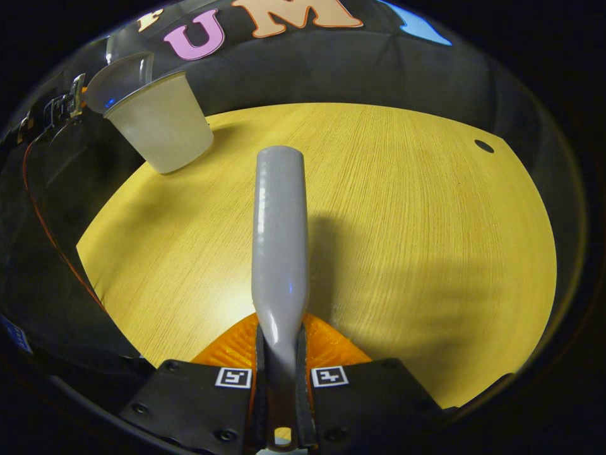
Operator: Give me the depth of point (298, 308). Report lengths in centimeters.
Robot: approximately 10.4 cm
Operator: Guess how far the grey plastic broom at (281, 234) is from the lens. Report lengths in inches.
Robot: approximately 4.5 in
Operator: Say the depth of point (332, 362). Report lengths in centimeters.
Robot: approximately 8.0 cm
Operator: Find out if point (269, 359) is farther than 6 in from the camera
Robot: no
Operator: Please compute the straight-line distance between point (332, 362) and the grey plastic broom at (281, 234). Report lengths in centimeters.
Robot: approximately 8.2 cm
